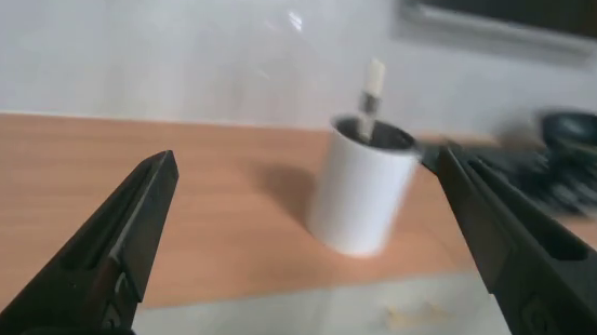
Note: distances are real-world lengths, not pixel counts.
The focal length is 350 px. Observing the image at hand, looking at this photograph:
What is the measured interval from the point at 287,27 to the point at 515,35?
0.773 m

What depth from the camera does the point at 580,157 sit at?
0.998m

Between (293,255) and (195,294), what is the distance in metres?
0.171

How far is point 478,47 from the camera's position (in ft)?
3.778

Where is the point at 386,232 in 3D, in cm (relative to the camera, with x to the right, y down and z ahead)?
(15.4, 11.6, 62.9)

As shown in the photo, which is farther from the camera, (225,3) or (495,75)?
(495,75)

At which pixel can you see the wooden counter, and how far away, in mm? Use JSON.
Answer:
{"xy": [66, 183], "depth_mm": 591}

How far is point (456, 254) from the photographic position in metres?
0.675

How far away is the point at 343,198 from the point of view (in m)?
0.563

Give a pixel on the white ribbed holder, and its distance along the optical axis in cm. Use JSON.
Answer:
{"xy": [362, 198], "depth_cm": 55.5}

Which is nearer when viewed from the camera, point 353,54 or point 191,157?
point 191,157

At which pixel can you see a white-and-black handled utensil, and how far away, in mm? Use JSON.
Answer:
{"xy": [372, 85], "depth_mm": 508}

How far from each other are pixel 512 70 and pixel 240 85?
3.132 feet

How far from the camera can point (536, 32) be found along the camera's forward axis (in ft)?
3.328

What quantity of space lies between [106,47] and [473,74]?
1111mm

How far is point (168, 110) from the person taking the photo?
924mm

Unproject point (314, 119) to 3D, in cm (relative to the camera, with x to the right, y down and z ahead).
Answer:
(4.5, -14.9, 109.4)

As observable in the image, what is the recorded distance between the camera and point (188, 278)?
1.561 feet

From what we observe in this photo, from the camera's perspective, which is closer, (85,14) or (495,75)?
(85,14)

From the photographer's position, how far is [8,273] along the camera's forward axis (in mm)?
415
